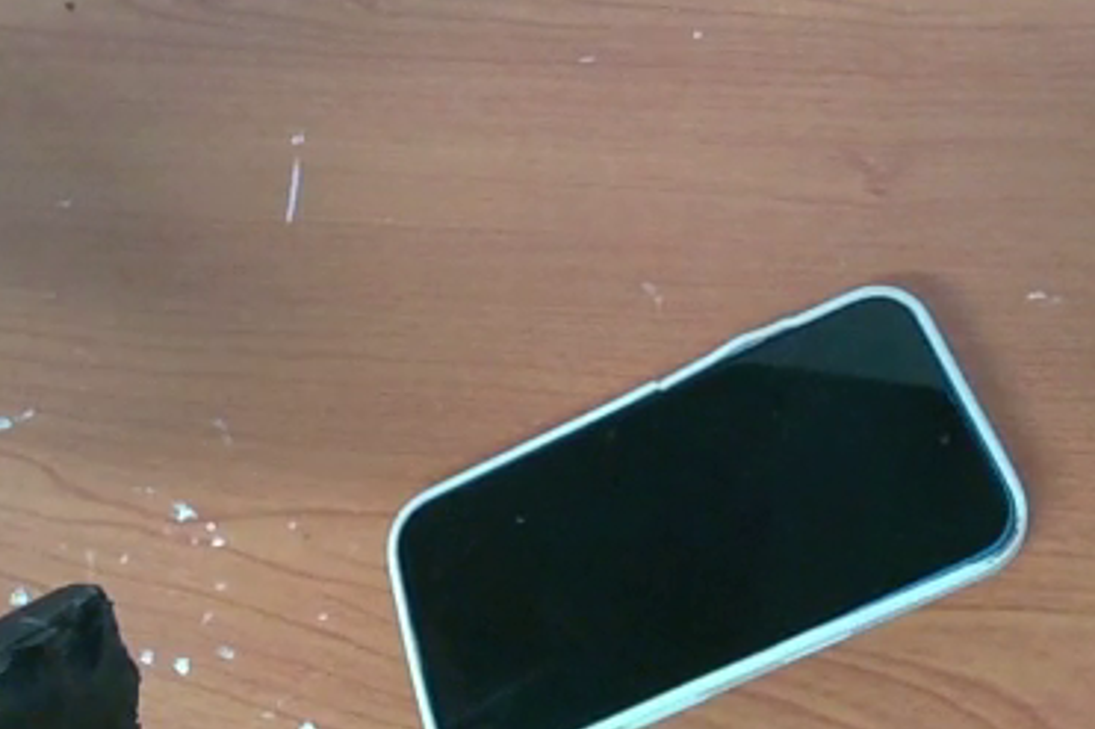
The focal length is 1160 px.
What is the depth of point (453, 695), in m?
0.28
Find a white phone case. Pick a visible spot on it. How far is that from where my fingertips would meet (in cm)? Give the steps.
Where the fingertips would meet: pixel (698, 651), depth ≈ 9.6 cm
White phone case: pixel (671, 703), depth ≈ 26.3 cm
Ahead = object depth - fingertip depth = 26.3 - 9.6 = 16.7 cm
Right of the fingertips ≈ -0.4 cm
Down from the fingertips ≈ 6.9 cm
Total distance = √(ahead² + right² + down²) = √(16.7² + (-0.4)² + 6.9²) = 18.1 cm
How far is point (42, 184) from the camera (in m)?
0.41
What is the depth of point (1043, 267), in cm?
29.4
